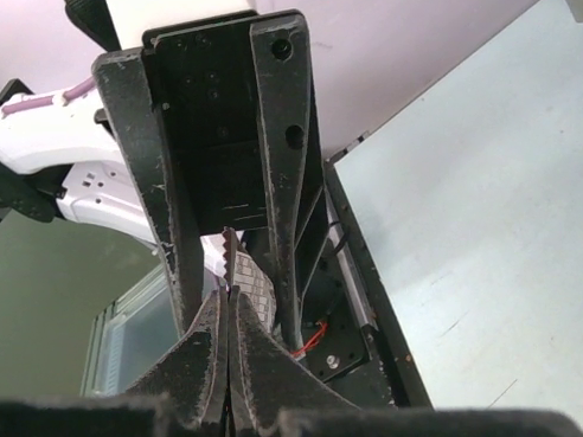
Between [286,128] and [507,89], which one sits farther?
[507,89]

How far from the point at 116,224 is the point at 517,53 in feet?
1.661

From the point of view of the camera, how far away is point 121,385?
0.823m

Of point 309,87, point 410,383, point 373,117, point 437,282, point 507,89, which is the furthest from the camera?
point 373,117

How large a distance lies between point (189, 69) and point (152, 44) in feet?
0.057

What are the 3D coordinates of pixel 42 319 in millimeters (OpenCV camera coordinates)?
(-575, 232, 1112)

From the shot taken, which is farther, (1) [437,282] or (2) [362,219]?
(2) [362,219]

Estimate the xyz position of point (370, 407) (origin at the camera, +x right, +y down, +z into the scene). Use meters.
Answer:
(0.074, 0.181, 0.490)

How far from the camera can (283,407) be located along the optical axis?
0.224 ft

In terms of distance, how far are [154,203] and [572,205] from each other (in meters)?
0.415

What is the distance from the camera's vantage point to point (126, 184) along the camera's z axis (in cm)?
51.5

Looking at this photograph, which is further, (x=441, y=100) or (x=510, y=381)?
(x=441, y=100)

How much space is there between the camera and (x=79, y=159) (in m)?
0.419

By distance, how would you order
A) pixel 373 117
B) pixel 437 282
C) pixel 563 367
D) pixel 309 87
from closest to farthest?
pixel 309 87, pixel 563 367, pixel 437 282, pixel 373 117

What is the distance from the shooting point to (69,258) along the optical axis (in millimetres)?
1039

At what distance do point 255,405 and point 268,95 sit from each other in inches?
5.79

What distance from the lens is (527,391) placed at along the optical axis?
41.5 centimetres

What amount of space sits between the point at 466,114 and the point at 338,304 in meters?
0.277

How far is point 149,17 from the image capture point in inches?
7.90

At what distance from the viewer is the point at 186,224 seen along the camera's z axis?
8.25 inches

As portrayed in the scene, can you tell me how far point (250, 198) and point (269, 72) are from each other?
0.217ft

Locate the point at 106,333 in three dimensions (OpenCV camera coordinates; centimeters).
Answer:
(-36.9, 22.8, 97.3)

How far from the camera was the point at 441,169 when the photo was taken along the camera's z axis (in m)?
0.618
